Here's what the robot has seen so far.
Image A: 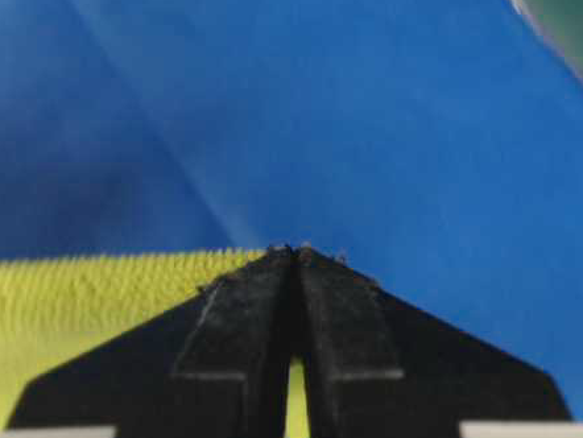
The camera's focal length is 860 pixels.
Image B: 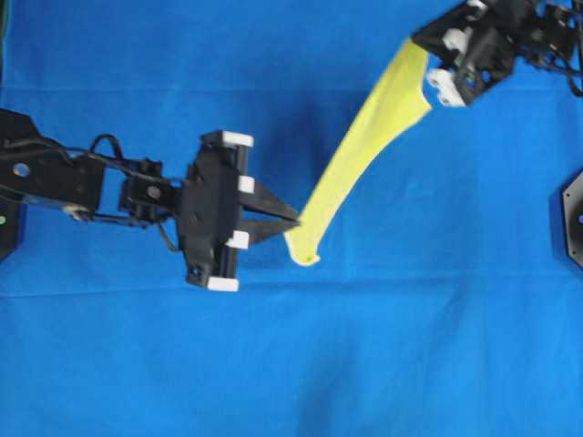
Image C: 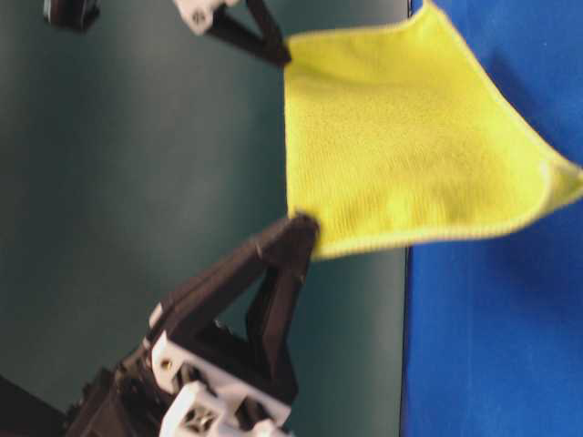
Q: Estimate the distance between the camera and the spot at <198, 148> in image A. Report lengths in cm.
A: 35.0
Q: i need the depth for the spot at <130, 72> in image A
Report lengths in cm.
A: 36.1
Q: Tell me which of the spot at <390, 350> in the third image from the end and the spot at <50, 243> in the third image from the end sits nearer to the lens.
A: spot at <390, 350> in the third image from the end
